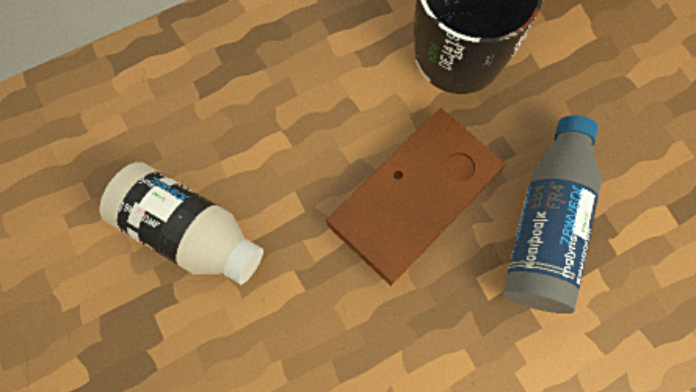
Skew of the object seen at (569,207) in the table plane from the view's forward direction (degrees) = 20°
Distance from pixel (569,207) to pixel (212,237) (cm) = 24.9 cm
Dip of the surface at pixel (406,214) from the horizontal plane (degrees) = 0°
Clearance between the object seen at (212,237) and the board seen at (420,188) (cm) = 5.1 cm
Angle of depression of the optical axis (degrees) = 72°
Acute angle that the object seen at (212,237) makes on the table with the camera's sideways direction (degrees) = 31°
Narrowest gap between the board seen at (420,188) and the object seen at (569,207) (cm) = 2.1 cm
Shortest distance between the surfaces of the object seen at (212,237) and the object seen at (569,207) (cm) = 17.7 cm
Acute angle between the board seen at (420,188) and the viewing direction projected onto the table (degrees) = 47°
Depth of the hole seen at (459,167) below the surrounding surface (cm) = 0.4 cm
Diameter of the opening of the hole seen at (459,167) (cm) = 2.4 cm
